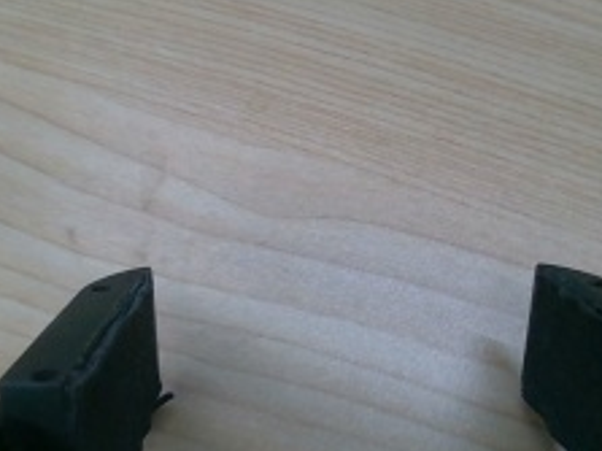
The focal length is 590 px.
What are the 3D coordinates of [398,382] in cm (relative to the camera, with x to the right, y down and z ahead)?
(1.8, 2.9, 10.6)

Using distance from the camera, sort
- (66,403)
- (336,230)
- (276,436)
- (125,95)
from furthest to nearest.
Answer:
1. (125,95)
2. (336,230)
3. (276,436)
4. (66,403)

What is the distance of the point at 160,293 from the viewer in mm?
116

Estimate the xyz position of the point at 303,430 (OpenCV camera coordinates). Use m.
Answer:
(0.000, 0.036, 0.102)

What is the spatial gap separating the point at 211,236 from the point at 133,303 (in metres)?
0.04

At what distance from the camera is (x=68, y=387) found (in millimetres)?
59

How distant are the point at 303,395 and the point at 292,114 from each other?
0.07m

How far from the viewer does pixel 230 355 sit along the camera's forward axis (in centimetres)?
10.9

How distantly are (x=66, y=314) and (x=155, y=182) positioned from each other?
0.06 metres

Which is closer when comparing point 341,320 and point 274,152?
point 341,320

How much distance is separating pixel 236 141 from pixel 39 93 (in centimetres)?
5.2

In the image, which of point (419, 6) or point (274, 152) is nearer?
point (274, 152)

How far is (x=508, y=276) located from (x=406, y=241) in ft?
0.07

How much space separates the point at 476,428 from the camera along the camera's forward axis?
10.2cm

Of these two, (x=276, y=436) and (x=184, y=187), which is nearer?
(x=276, y=436)

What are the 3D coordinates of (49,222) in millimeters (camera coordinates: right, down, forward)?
(-54, -1, 125)

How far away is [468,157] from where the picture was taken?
13.4cm

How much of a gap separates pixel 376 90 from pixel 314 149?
0.079ft

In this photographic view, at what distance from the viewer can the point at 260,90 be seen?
14.6 centimetres

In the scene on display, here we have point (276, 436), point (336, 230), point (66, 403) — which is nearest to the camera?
point (66, 403)

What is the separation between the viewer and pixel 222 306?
4.51 inches

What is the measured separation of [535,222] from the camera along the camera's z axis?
0.409 ft

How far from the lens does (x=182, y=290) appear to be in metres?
0.12
